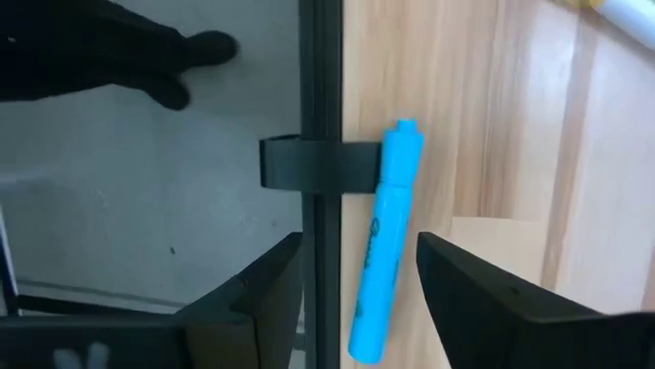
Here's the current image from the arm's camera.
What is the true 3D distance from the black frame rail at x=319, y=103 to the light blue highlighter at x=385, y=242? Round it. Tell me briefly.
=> Close to 7 cm.
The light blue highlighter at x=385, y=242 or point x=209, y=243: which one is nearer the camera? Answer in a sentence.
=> The light blue highlighter at x=385, y=242 sits closer.
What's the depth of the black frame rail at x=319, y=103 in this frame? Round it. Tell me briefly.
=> 16 cm.
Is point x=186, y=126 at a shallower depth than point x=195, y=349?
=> No
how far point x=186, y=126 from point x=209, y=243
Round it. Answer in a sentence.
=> I'd say 40 cm.
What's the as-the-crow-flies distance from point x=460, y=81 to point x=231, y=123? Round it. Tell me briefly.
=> Looks like 99 cm.
